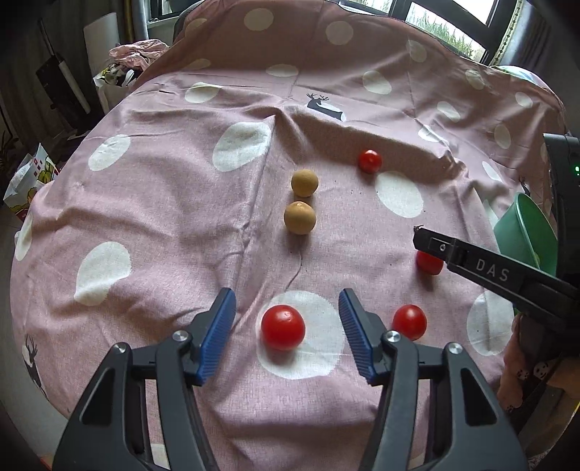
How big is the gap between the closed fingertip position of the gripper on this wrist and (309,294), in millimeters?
36

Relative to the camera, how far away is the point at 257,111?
23.7cm

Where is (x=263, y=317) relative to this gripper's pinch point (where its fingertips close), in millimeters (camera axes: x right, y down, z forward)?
(-17, 16, 2)

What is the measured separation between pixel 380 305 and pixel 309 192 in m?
0.117

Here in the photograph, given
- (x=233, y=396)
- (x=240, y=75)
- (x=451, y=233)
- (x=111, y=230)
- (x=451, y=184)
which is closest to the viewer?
(x=233, y=396)

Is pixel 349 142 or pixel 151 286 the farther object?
pixel 349 142

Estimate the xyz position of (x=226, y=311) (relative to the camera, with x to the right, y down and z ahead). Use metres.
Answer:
(-0.031, 0.036, 0.099)

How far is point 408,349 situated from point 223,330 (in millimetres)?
78

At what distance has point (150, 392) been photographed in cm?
10.4

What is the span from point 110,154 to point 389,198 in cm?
35.0

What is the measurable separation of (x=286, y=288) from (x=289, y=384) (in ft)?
0.232

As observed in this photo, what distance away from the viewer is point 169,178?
195 mm

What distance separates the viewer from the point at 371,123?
0.297m

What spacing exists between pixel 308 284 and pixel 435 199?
20.1 cm

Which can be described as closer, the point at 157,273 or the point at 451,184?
the point at 157,273

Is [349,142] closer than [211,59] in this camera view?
Yes

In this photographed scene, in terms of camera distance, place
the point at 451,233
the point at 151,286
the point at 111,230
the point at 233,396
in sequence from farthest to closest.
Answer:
the point at 451,233 → the point at 111,230 → the point at 151,286 → the point at 233,396

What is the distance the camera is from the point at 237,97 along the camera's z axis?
26.8 cm

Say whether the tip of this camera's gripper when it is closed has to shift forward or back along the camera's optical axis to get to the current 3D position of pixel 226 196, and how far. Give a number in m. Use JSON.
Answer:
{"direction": "forward", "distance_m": 0.042}

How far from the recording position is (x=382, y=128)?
295 millimetres

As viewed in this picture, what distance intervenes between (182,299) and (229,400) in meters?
0.068

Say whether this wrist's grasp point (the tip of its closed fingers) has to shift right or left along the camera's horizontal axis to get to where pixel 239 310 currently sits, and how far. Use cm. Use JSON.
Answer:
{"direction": "left", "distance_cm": 3.1}

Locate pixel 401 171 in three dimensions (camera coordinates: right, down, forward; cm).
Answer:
(14.0, -8.3, 24.9)

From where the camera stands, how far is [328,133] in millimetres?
232

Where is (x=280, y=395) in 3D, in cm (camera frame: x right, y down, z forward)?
(-0.6, 9.0, 10.3)

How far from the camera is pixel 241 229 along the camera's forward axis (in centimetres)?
14.7

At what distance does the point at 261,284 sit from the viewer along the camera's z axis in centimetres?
15.5
